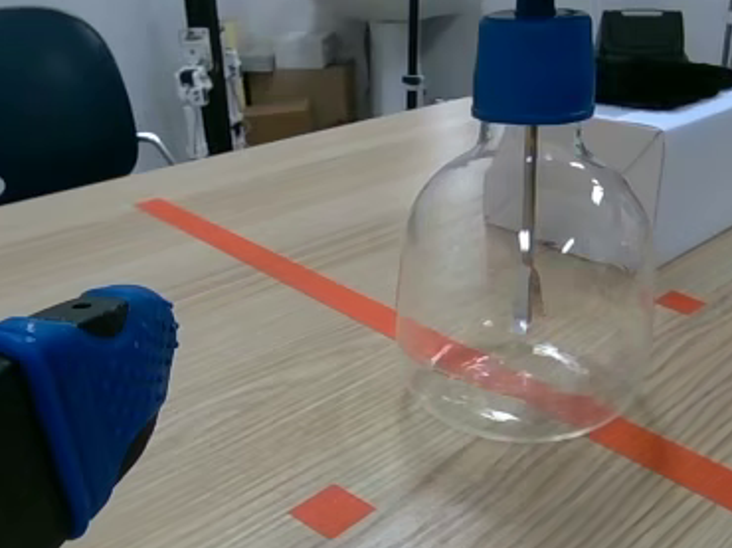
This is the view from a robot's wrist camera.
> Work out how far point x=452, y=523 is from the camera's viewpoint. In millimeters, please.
294 mm
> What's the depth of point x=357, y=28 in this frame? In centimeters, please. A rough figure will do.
275 cm
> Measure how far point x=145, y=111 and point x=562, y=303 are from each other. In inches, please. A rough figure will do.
96 in
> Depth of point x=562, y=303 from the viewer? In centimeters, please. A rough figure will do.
29 cm
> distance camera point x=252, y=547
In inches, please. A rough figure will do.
11 in
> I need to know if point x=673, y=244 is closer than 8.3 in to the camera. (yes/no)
No
